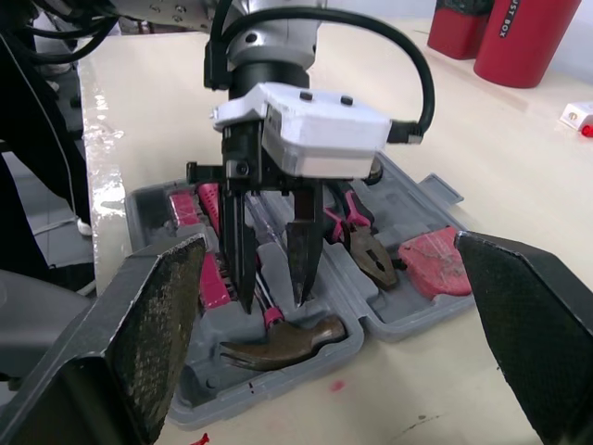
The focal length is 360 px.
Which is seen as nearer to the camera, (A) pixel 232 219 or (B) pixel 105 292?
(B) pixel 105 292

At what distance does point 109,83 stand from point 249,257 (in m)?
0.434

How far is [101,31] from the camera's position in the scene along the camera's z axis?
0.831 feet

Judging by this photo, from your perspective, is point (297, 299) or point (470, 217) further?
point (470, 217)

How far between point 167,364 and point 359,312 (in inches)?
6.84

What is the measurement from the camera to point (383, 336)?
22.9 centimetres

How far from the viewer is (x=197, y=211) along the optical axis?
0.285 meters

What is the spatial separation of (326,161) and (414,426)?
0.540 ft

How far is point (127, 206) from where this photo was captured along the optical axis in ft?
0.946

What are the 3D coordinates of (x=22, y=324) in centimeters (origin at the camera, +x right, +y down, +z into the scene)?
(-24.8, 9.2, 32.1)

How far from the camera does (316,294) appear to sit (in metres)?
0.241

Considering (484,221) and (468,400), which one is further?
(484,221)

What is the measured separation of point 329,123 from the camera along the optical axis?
132 millimetres

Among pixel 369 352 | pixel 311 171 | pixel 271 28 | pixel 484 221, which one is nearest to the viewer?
pixel 311 171

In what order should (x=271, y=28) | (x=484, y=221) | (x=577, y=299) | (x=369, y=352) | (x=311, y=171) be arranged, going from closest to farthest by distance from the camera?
1. (x=577, y=299)
2. (x=311, y=171)
3. (x=271, y=28)
4. (x=369, y=352)
5. (x=484, y=221)

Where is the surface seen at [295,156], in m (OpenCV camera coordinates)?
(-0.001, -0.025, 0.134)

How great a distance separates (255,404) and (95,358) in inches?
6.83

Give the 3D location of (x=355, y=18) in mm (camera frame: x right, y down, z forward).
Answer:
(27, -94, 165)

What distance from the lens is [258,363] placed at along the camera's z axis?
205 millimetres

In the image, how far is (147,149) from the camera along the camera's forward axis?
1.287 ft

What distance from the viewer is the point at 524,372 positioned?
0.234 feet

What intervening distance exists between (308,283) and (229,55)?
0.460 feet

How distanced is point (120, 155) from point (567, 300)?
406 millimetres
